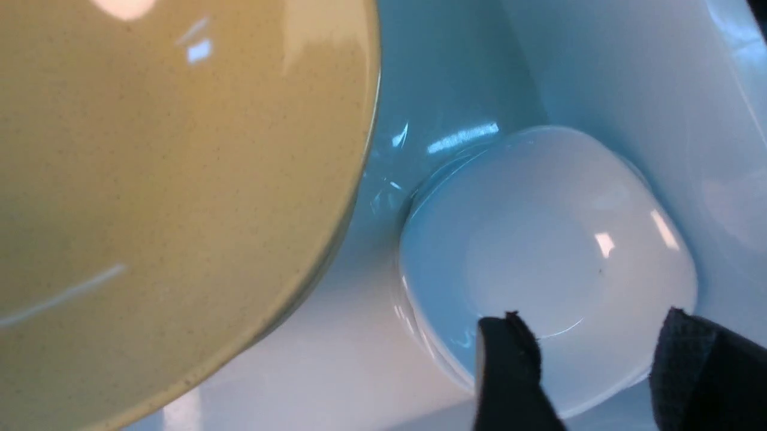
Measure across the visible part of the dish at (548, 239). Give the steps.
Actual size ≈ 13.1 cm
Opposite edges: (423, 337), (661, 208)
Apparent size = sqrt((661 - 423)^2 + (337 - 208)^2) = 271 px
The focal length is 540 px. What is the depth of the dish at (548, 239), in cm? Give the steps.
Depth = focal length * actual size / apparent size = 540 * 13.1 / 271 = 26.1 cm
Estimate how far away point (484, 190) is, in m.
0.270
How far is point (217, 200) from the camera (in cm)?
19.4
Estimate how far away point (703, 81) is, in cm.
21.7
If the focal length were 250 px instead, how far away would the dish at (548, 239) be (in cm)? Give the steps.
Depth = focal length * actual size / apparent size = 250 * 13.1 / 271 = 12.1 cm
